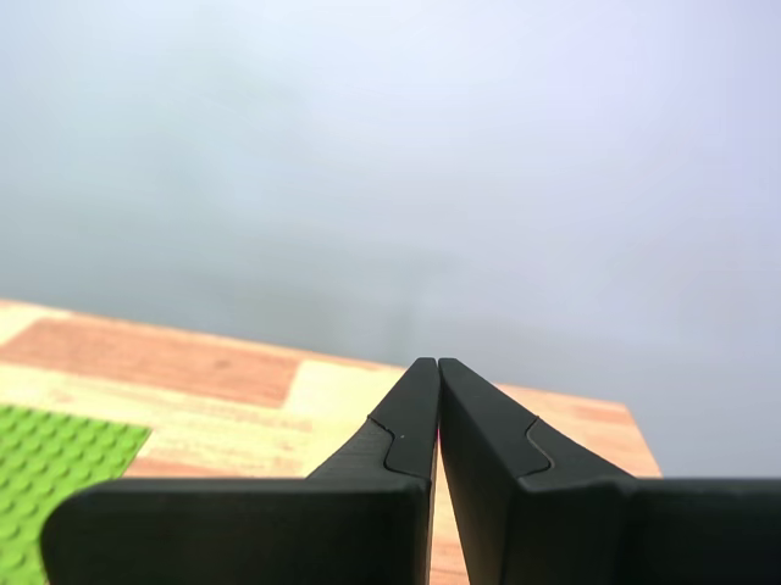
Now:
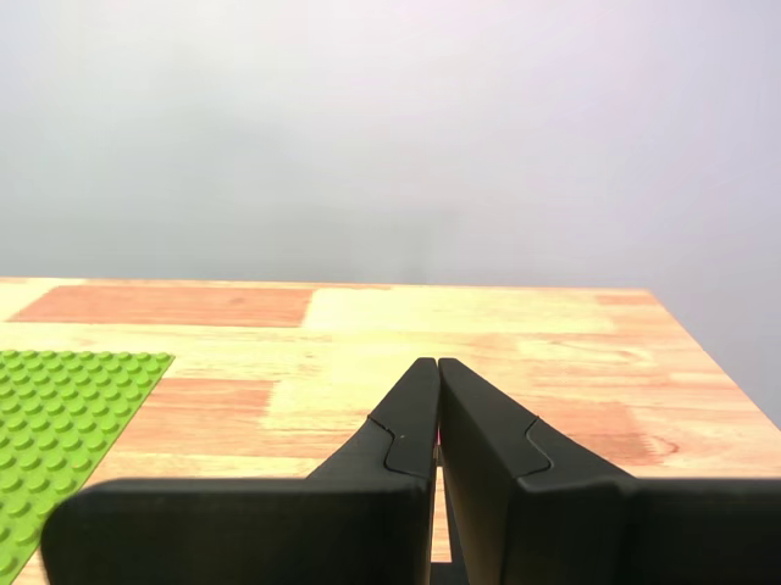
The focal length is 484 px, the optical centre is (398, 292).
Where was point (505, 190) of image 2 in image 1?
[503, 246]
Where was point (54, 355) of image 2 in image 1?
[29, 412]
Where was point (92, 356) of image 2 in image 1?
[68, 420]
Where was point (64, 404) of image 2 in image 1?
[33, 480]
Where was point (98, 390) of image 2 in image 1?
[69, 466]
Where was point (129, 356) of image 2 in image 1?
[106, 425]
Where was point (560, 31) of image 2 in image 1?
[581, 104]
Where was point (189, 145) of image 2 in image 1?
[195, 154]
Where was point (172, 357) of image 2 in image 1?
[149, 431]
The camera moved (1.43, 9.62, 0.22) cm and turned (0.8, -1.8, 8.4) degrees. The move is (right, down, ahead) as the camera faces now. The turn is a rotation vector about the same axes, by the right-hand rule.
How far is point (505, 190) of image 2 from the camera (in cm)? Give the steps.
Match in image 1: (503, 246)
Lens distortion: small
Corrected for the turn = (503, 246) rotated by (-0.8, 1.8, -8.4) degrees = (511, 236)
Shift in y = 236 − 190 = 46 px
Pixels from centre = 236 − 292 = -56 px
Depth = (focal length × move down − pixels from centre × move ahead) ÷ shift = (484 × 9.62 − (-56) × 0.22) ÷ 46 = (4656.08 − (-12.32)) ÷ 46 = 4668.4 ÷ 46 = 101.5 cm
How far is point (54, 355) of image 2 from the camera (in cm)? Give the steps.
Match in image 1: (29, 412)
Lens distortion: small
Corrected for the turn = (29, 412) rotated by (-0.8, 1.8, -8.4) degrees = (72, 467)
Shift in y = 467 − 355 = 112 px
Pixels from centre = 467 − 292 = 175 px
Depth = (focal length × move down − pixels from centre × move ahead) ÷ shift = (484 × 9.62 − 175 × 0.22) ÷ 112 = (4656.08 − 38.5) ÷ 112 = 4617.58 ÷ 112 = 41.2 cm
